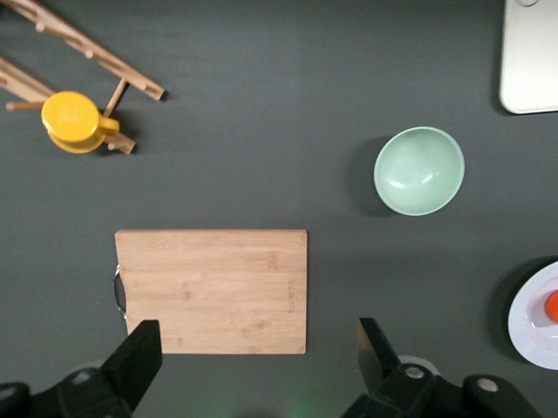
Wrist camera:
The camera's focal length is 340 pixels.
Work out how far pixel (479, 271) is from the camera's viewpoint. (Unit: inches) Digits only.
23.7
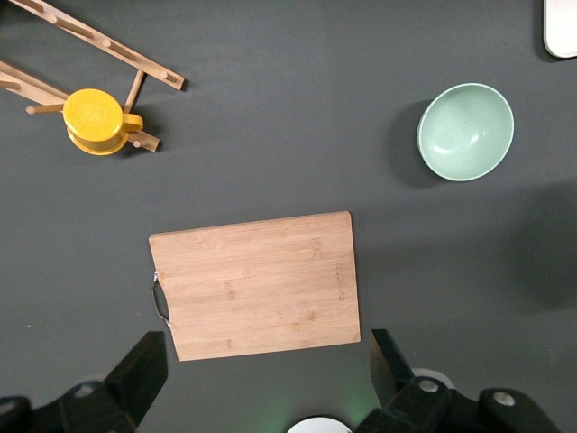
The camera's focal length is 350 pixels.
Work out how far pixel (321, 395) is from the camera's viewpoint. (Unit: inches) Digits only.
26.1
